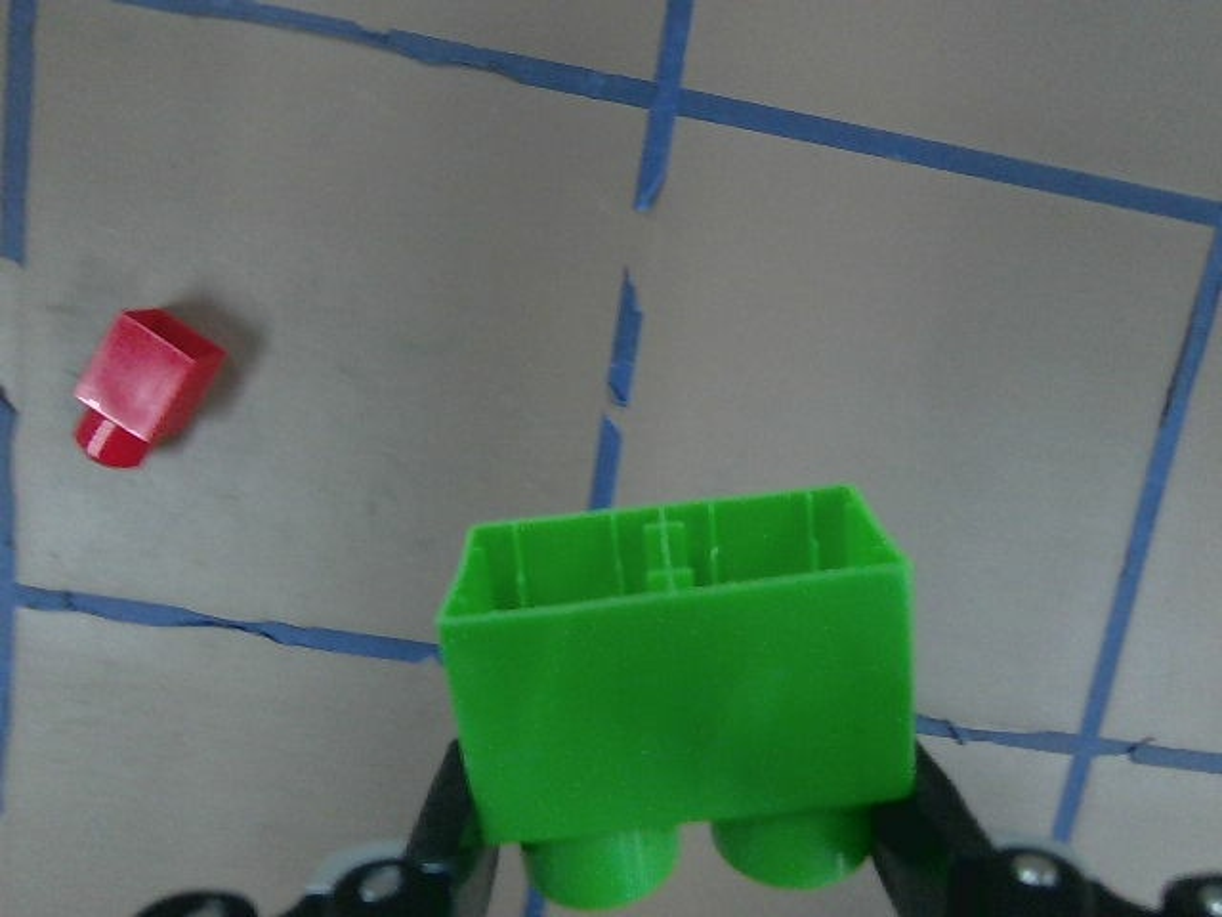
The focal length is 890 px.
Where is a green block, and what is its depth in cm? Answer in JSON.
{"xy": [663, 667], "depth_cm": 11.6}
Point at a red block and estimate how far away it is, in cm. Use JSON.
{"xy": [146, 381], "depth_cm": 32.0}
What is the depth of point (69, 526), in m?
0.361
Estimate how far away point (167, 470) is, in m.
0.358
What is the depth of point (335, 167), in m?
0.339
